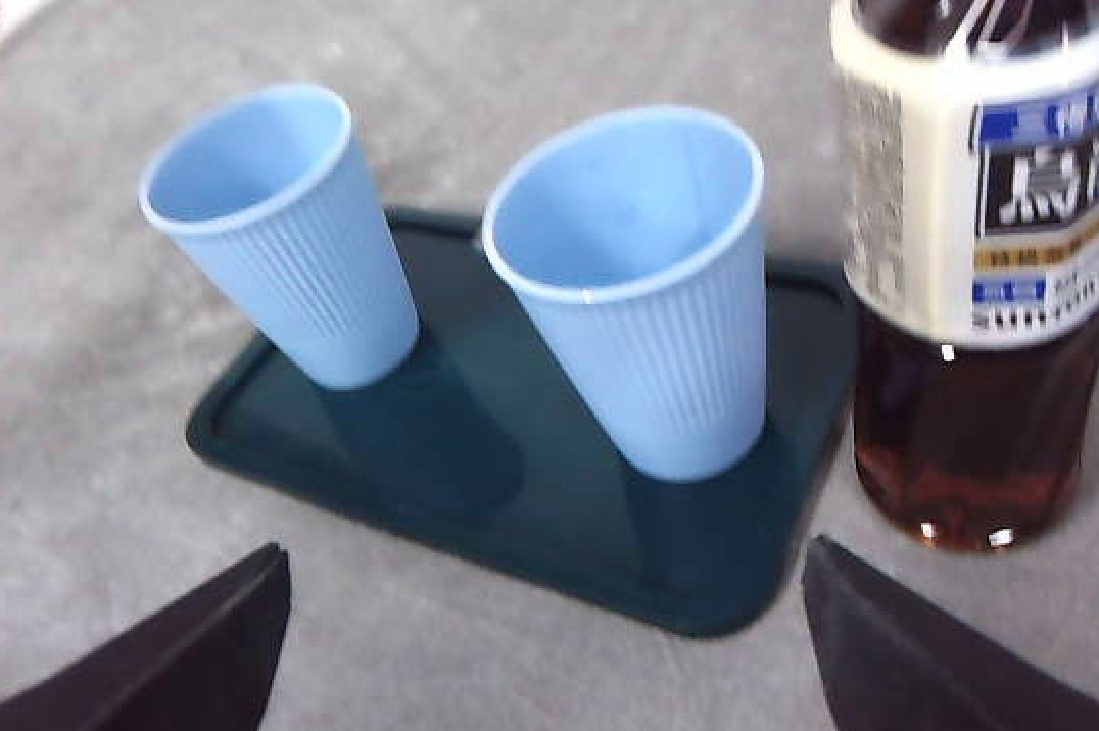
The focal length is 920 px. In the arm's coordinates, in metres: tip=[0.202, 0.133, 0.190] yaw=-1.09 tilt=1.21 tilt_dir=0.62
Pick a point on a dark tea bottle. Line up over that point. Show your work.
Dark tea bottle: pixel (999, 52)
Where the gripper would land: below the picture
Gap right in the picture ≈ 0.086 m
Gap up in the picture ≈ 0.088 m
Picture right, in the arm's axes = (cos(yaw), sin(yaw)) = (cos(-1.09), sin(-1.09)) = (0.462, -0.887)
Picture up, in the arm's axes = (-sin(yaw), cos(yaw)) = (0.887, 0.462)
Move = gap right × picture right + gap up × picture up = 0.086 × (0.462, -0.887) + 0.088 × (0.887, 0.462) = (0.118, -0.036) m
Target = tip + move = (0.202, 0.133) + (0.118, -0.036) = (0.320, 0.097) m
Length of the move = √(0.118² + (-0.036)²) = 0.123 m
Lined up to begin with (within 0.02 m)? 0.123 ≥ 0.02, so no
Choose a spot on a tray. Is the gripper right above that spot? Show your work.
Tray: pixel (472, 454)
Where the gripper would land: below the picture
Gap right in the picture ≈ -0.081 m
Gap up in the picture ≈ 0.161 m
Picture right, in the arm's axes = (cos(yaw), sin(yaw)) = (cos(-1.09), sin(-1.09)) = (0.462, -0.887)
Picture up, in the arm's axes = (-sin(yaw), cos(yaw)) = (0.887, 0.462)
Move = gap right × picture right + gap up × picture up = -0.081 × (0.462, -0.887) + 0.161 × (0.887, 0.462) = (0.105, 0.146) m
Target = tip + move = (0.202, 0.133) + (0.105, 0.146) = (0.307, 0.279) m
Length of the move = √(0.105² + 0.146²) = 0.180 m
Lined up (within 0.02 m)? 0.180 ≥ 0.02, so no
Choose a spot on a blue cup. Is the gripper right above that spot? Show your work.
Blue cup: pixel (336, 307)
Where the gripper would land: below the picture
Gap right in the picture ≈ -0.119 m
Gap up in the picture ≈ 0.201 m
Picture right, in the arm's axes = (cos(yaw), sin(yaw)) = (cos(-1.09), sin(-1.09)) = (0.462, -0.887)
Picture up, in the arm's axes = (-sin(yaw), cos(yaw)) = (0.887, 0.462)
Move = gap right × picture right + gap up × picture up = -0.119 × (0.462, -0.887) + 0.201 × (0.887, 0.462) = (0.123, 0.198) m
Target = tip + move = (0.202, 0.133) + (0.123, 0.198) = (0.325, 0.331) m
Length of the move = √(0.123² + 0.198²) = 0.233 m
Lined up (within 0.02 m)? 0.233 ≥ 0.02, so no
